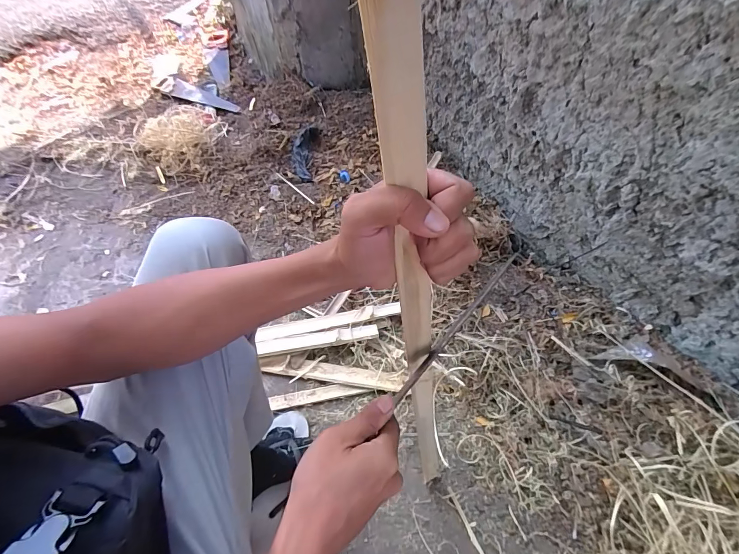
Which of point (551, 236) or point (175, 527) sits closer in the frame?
point (175, 527)

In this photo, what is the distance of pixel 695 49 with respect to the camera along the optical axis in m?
0.542

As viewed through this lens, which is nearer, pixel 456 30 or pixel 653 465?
pixel 653 465

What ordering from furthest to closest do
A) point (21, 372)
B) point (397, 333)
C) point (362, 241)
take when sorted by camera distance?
1. point (397, 333)
2. point (21, 372)
3. point (362, 241)

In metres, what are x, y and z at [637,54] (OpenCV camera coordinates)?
(0.438, -0.364, 0.605)

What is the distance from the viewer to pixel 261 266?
11.79 inches

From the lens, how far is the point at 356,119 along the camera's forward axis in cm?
124.8

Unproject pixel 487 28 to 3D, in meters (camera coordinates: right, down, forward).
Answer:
(0.268, -0.565, 0.841)

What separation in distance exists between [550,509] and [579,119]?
0.737 m

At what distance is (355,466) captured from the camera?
289mm

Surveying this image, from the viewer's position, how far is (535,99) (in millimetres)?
806

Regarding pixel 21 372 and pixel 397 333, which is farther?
pixel 397 333

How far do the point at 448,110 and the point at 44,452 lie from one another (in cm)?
109.8

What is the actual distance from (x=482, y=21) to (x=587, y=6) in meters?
0.262

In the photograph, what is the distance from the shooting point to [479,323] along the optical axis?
0.846 metres

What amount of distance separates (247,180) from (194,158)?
0.213 m

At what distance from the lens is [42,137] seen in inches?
54.43

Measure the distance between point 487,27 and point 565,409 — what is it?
840mm

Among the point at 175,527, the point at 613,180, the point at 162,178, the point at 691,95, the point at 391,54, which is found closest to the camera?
the point at 391,54

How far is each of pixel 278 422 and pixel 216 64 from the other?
1.612m

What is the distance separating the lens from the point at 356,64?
1.368m

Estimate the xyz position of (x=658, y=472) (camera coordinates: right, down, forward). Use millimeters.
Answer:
(481, 325, 617)

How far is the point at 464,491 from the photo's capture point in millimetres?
703
